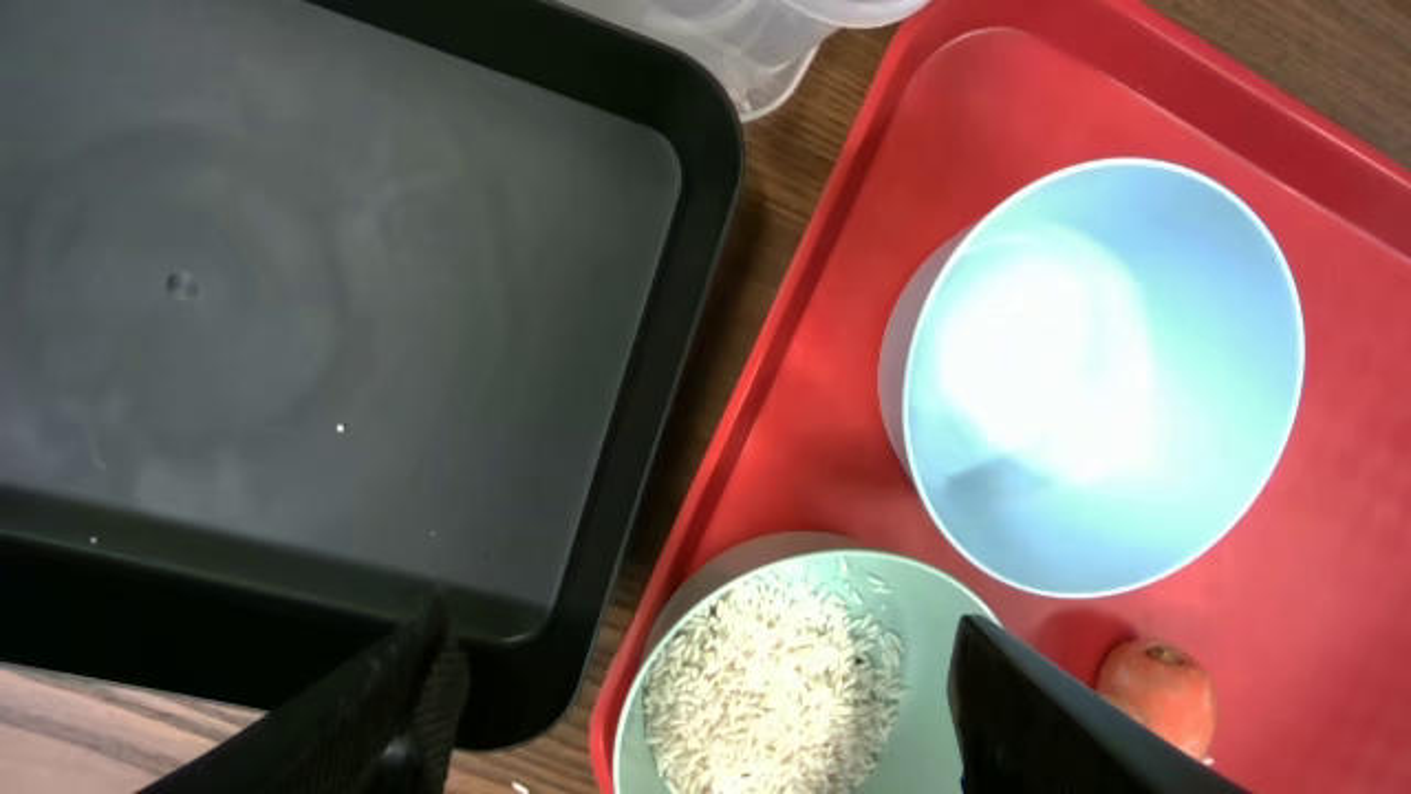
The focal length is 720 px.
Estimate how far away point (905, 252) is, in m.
0.227
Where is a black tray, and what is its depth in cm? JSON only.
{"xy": [364, 206], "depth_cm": 20.2}
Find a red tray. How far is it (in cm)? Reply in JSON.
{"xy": [1026, 87], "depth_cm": 22.3}
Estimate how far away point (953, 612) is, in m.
0.214
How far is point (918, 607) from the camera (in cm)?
23.4
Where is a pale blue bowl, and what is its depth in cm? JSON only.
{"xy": [1090, 378], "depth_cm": 24.1}
